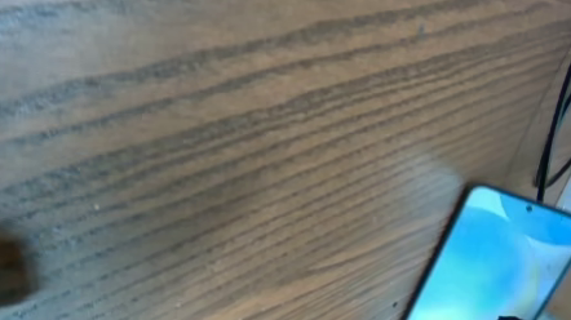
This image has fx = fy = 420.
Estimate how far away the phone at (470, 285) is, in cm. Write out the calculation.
Physical span ~ 7.7 cm
Opposite edges: (431, 266), (535, 318)
Span in pixels = sqrt((535 - 431)**2 + (318 - 266)**2) = 116 px
Depth = focal length * physical span / span in pixels = 420 * 7.7 / 116 = 27.9 cm
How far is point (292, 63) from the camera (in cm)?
12.4
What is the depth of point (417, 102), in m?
0.183
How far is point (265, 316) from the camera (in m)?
0.179
